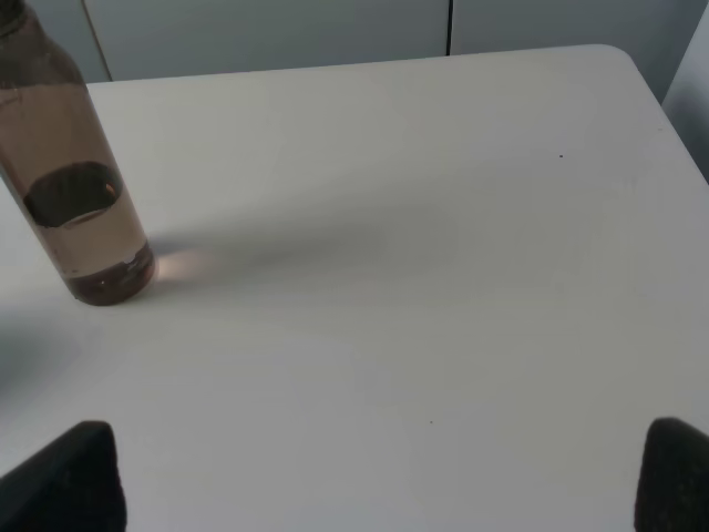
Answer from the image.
### Under 0.9 m from the camera, the bottle at [78, 188]? Yes or no?
yes

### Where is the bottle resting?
The bottle is standing on the white tabletop.

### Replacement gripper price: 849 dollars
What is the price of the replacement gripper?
849 dollars

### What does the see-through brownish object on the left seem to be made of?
Tinted glass or clear plastic

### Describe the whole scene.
A white tabletop fills most of the view, with a brownish see-through bottle standing near the left edge and casting a soft shadow. Grey panels are behind the table, and two dark gripper fingers poke in at the bottom corners. The rest of the tabletop is mostly empty.

